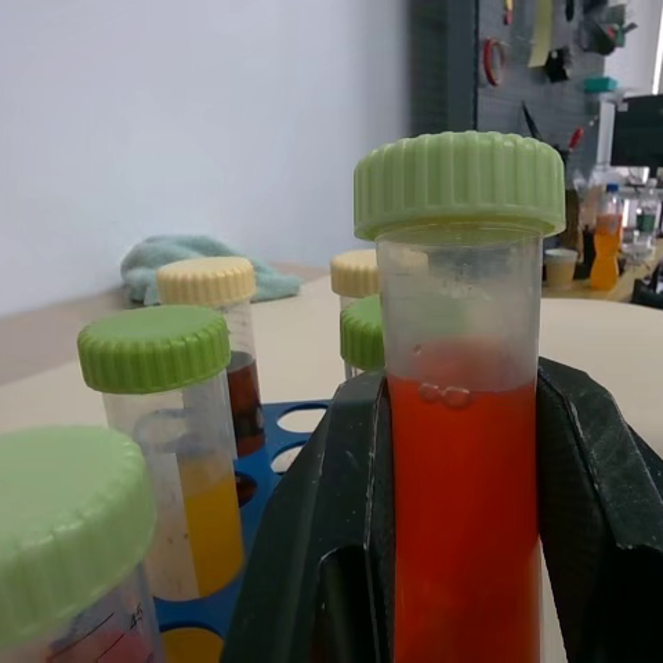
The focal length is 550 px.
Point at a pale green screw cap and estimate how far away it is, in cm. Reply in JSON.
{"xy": [441, 178], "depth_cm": 7.2}
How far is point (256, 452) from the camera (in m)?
0.22
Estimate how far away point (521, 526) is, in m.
0.08
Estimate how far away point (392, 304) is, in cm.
8.3
